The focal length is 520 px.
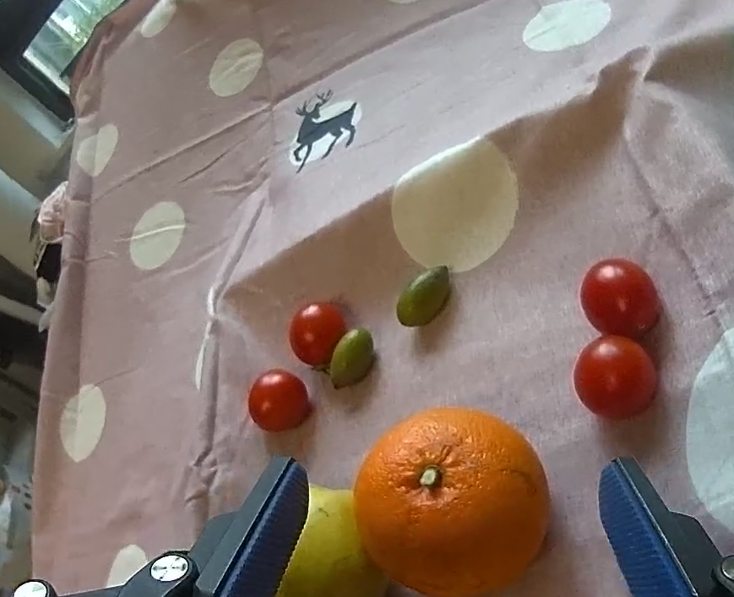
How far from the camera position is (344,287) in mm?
282

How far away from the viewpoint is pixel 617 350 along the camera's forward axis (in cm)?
15.4

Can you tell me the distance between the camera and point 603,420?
16.6 centimetres

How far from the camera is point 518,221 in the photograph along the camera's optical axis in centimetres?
23.3

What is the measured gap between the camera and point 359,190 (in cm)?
30.2

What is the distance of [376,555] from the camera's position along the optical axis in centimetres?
15.0

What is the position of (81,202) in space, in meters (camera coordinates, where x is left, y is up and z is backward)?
(0.324, 0.109, -0.518)

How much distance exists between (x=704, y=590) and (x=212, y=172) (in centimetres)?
48.3

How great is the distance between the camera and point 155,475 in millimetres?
324

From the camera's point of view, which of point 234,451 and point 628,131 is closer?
point 628,131

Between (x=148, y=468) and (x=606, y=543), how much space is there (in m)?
0.31

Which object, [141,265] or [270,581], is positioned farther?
[141,265]

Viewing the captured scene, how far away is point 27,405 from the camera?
5.626ft

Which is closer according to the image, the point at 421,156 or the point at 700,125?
the point at 700,125

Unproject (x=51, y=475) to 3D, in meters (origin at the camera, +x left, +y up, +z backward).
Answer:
(0.300, -0.154, -0.401)

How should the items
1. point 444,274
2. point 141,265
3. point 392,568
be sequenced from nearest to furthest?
1. point 392,568
2. point 444,274
3. point 141,265

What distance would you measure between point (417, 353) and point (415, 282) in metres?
0.03

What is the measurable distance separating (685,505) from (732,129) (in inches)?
5.89

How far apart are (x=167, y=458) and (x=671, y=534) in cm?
32.1

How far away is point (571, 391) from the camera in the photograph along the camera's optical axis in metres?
0.18

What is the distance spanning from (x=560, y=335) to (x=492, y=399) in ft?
0.12

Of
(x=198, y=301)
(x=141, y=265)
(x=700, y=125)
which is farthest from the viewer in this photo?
(x=141, y=265)

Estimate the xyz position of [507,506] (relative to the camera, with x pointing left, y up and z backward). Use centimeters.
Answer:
(-3.8, -5.9, -13.5)
